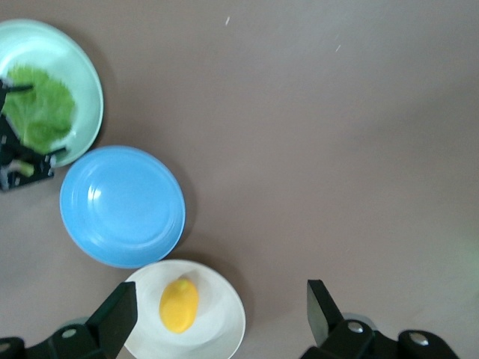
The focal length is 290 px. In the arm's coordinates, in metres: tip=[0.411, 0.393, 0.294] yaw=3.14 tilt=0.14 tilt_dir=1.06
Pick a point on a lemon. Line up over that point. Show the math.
Lemon: pixel (178, 303)
Going straight down, the gripper lands at: (245, 174)
Offset right in the picture: about -0.101 m
Offset up in the picture: about -0.189 m
Picture right, in the arm's axes = (cos(yaw), sin(yaw)) = (cos(3.14), sin(3.14)) = (-1.000, 0.002)
Picture up, in the arm's axes = (-sin(yaw), cos(yaw)) = (-0.002, -1.000)
Move = offset right * picture right + offset up * picture up = -0.101 * (-1.000, 0.002) + (-0.189) * (-0.002, -1.000) = (0.101, 0.189) m
New position = tip + move = (0.411, 0.393) + (0.101, 0.189) = (0.512, 0.582) m
Length of the move = sqrt(0.101^2 + 0.189^2) = 0.214 m
Lined up before the move (within 0.02 m)? 0.214 >= 0.02, so no
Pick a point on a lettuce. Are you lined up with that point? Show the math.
Lettuce: pixel (39, 112)
Going straight down, the gripper lands at: (245, 174)
Offset right in the picture: about -0.294 m
Offset up in the picture: about 0.098 m
Picture right, in the arm's axes = (cos(yaw), sin(yaw)) = (cos(3.14), sin(3.14)) = (-1.000, 0.002)
Picture up, in the arm's axes = (-sin(yaw), cos(yaw)) = (-0.002, -1.000)
Move = offset right * picture right + offset up * picture up = -0.294 * (-1.000, 0.002) + 0.098 * (-0.002, -1.000) = (0.294, -0.099) m
New position = tip + move = (0.411, 0.393) + (0.294, -0.099) = (0.705, 0.294) m
Length of the move = sqrt(0.294^2 + (-0.099)^2) = 0.310 m
Lined up (within 0.02 m)? 0.310 >= 0.02, so no
